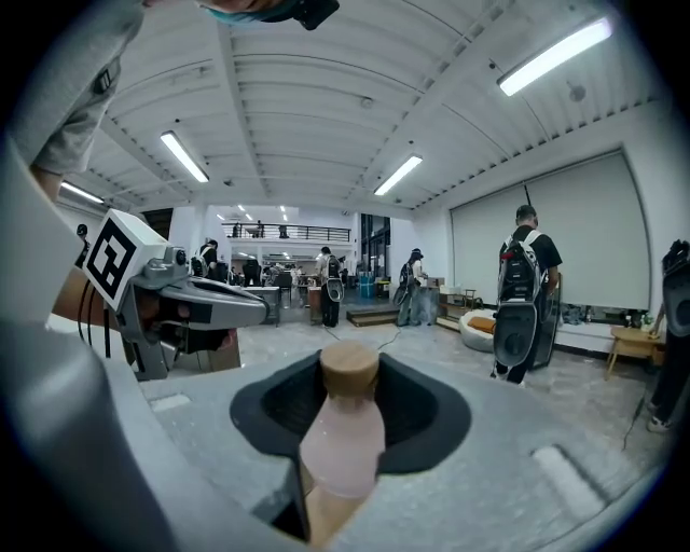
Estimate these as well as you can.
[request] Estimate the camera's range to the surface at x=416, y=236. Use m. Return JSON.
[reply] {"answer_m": 4.648}
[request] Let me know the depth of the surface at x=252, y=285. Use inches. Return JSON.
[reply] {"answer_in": 164.7}
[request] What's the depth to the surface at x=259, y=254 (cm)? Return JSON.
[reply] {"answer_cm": 809.0}
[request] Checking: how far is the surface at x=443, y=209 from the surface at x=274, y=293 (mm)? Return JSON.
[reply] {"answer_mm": 4521}
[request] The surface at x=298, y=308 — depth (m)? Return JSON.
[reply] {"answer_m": 3.796}
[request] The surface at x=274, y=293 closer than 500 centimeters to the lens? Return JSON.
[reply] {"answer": true}
